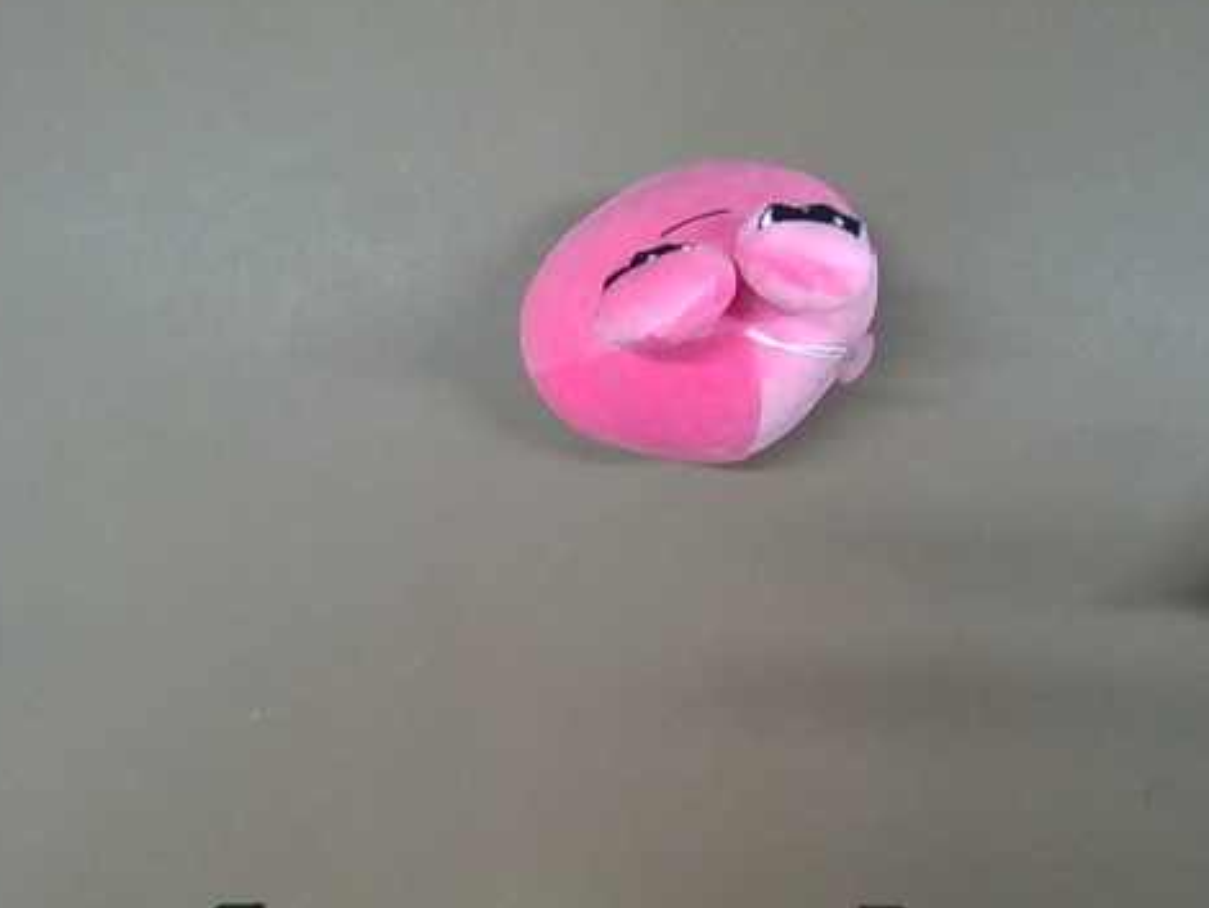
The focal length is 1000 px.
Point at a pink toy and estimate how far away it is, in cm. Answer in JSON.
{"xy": [703, 307], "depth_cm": 39.7}
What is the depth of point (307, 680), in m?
0.64
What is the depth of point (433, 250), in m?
0.58
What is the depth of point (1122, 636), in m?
0.62
